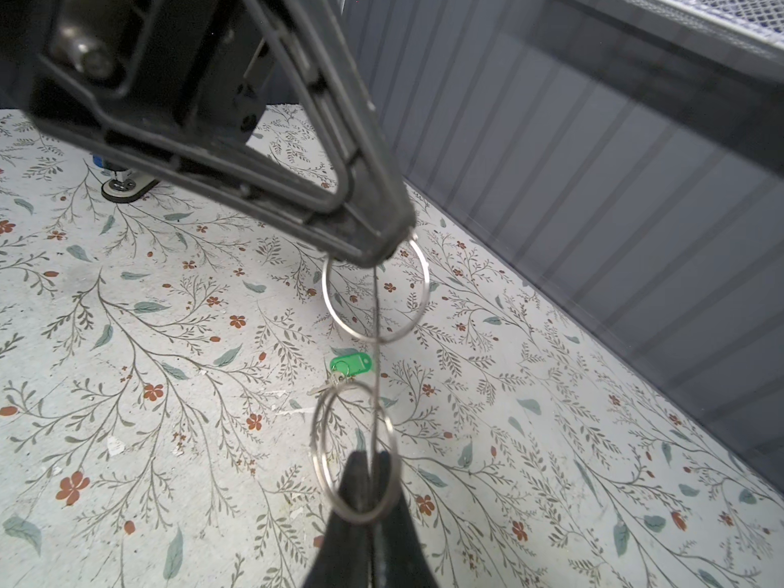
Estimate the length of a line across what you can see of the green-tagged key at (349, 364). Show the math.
Real span ≈ 4.7 cm
Edge pixels: (330, 369), (372, 360)
Apparent span = √((372 − 330)² + (369 − 360)²) = 43 px
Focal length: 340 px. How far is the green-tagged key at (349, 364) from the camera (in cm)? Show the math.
Distance = focal length × real span ÷ apparent span = 340 × 4.7 ÷ 43 = 37.2 cm
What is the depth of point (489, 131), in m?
0.595
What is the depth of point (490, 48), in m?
0.556
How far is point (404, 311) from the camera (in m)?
0.447
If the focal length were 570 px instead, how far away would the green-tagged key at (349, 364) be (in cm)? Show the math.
Distance = focal length × real span ÷ apparent span = 570 × 4.7 ÷ 43 = 62.3 cm
